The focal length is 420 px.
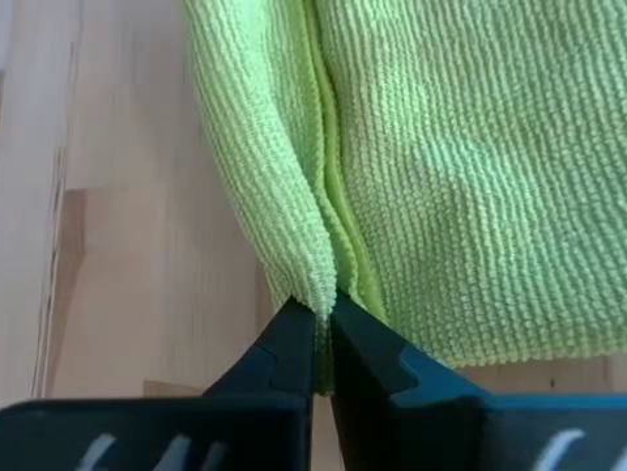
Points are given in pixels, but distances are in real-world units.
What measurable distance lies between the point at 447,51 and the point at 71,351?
0.456ft

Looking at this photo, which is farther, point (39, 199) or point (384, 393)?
point (39, 199)

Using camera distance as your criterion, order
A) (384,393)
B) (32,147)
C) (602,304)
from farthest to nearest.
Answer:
(32,147), (602,304), (384,393)

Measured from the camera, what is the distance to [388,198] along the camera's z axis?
4.73 inches

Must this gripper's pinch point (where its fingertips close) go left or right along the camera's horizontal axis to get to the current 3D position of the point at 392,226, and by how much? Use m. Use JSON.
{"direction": "right", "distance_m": 0.020}

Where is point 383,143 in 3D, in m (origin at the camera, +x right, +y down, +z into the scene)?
(0.019, -0.026, 0.122)

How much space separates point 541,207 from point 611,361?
40mm

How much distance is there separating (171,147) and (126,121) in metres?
0.018

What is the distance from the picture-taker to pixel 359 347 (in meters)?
0.075

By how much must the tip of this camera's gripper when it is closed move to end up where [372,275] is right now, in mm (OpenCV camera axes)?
(14, -8, 9)

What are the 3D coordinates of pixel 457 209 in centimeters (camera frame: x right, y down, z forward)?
(3.7, -0.7, 11.4)

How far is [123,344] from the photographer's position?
0.112m

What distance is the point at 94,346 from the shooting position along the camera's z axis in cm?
11.5

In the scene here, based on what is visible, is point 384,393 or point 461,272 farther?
point 461,272

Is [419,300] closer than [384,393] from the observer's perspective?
No

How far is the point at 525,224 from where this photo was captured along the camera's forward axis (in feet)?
0.368

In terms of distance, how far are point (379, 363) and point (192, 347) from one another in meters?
0.055

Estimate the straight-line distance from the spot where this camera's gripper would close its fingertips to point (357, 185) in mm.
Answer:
37

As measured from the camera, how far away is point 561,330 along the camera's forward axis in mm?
106

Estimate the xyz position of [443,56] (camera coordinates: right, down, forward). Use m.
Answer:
(0.037, -0.051, 0.125)

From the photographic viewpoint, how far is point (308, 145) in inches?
4.93

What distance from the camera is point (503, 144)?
0.119 metres

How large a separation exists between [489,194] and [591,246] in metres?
0.027

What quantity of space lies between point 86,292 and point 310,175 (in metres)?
0.072

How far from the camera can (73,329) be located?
0.117m

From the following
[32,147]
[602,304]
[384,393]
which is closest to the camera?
[384,393]

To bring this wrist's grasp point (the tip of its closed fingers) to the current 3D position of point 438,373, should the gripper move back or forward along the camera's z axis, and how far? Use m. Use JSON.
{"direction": "back", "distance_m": 0.043}
